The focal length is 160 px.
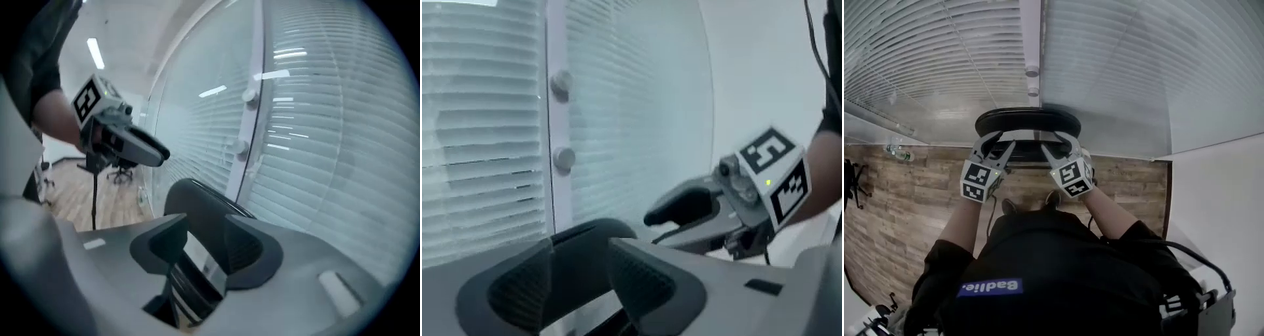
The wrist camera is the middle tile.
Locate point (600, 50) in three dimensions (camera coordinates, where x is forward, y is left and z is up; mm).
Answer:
(354, 63, 298)

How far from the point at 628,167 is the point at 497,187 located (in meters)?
0.354

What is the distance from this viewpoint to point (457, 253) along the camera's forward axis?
0.518ft

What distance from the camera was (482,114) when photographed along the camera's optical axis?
0.180 metres

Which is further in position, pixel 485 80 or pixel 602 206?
pixel 602 206

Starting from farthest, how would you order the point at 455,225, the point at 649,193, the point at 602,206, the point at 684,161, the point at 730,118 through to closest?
the point at 730,118
the point at 684,161
the point at 649,193
the point at 602,206
the point at 455,225

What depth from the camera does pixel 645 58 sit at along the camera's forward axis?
502 millimetres

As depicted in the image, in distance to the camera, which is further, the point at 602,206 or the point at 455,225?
the point at 602,206

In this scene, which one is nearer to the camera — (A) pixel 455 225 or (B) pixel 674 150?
(A) pixel 455 225

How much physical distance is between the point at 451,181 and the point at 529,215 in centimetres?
15.6

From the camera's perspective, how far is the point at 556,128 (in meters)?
0.291

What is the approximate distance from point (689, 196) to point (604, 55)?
0.379 metres

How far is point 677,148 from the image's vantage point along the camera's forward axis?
75.4 centimetres

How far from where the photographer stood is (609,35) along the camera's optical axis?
372 mm

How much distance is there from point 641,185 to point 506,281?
52.3 cm

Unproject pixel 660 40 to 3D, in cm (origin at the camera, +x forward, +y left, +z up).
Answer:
(57.0, -14.3, 49.7)

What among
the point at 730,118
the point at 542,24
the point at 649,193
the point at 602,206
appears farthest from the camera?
the point at 730,118

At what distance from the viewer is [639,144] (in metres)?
0.527

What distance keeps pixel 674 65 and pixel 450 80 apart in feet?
2.552

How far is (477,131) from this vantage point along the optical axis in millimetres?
178

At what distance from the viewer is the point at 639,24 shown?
1.522 ft

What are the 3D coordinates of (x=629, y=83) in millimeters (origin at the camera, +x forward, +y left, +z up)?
(451, -2, 244)

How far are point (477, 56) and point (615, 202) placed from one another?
1.550 ft
